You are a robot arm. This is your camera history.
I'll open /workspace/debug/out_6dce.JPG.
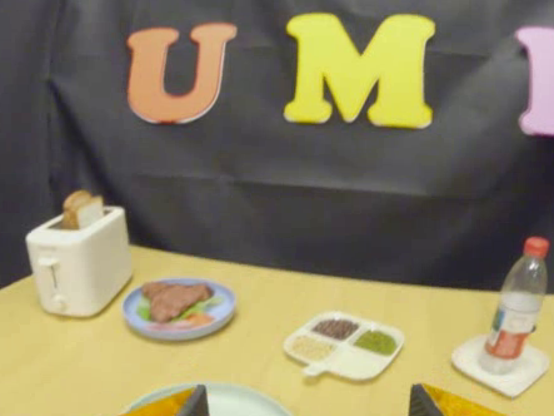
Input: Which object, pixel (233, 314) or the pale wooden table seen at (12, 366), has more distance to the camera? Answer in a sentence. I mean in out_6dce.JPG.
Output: I think pixel (233, 314).
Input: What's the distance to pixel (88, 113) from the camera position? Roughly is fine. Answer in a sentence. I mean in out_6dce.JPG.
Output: It's roughly 1107 mm from the lens.
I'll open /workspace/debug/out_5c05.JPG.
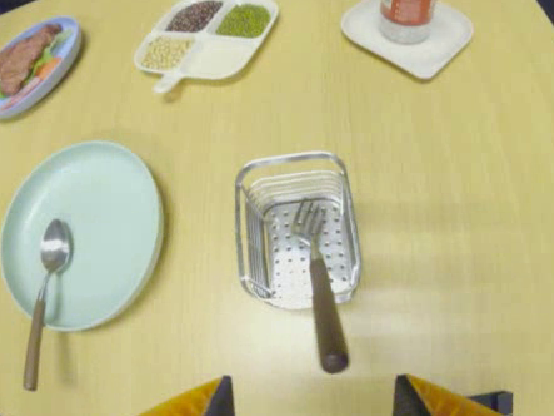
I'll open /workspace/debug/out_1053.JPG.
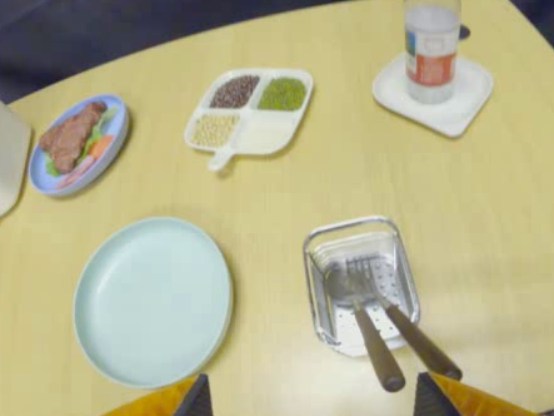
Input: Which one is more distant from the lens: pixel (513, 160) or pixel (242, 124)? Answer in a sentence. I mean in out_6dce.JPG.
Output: I'd go with pixel (242, 124).
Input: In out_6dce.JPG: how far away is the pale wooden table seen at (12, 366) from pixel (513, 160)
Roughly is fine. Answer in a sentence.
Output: That's roughly 1057 mm.
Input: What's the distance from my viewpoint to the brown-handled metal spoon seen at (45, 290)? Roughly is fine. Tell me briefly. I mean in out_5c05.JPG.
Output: Roughly 328 mm from the viewpoint.
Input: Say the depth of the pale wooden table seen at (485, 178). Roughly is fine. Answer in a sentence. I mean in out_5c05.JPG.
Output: That's 329 mm.
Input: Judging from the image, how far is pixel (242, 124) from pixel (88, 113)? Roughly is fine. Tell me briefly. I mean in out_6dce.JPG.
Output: About 521 mm, straight-line.
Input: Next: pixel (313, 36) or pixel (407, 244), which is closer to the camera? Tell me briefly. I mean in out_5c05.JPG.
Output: Should be pixel (407, 244).
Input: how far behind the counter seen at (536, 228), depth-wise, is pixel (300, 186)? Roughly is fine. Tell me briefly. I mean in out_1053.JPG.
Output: Roughly 111 mm farther from the camera.
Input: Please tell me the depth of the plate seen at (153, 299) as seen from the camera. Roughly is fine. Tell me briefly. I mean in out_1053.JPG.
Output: Approximately 410 mm.
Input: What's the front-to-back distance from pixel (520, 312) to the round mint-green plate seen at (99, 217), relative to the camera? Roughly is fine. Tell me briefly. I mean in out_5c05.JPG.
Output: By about 97 mm.
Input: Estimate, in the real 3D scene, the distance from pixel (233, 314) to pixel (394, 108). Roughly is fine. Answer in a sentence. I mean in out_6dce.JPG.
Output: It's about 618 mm.
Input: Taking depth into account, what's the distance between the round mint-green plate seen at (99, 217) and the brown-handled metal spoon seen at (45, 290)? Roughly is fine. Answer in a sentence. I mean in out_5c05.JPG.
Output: That's roughly 99 mm.
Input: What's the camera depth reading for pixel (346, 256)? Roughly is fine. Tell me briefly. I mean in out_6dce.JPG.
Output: 947 mm or so.
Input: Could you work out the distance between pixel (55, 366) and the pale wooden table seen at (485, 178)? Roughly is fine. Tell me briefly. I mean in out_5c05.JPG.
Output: Roughly 458 mm.
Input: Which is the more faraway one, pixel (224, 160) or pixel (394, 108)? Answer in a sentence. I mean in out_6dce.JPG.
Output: I think pixel (224, 160).
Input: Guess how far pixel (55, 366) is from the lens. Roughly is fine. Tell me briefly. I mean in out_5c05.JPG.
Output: 321 mm from the camera.
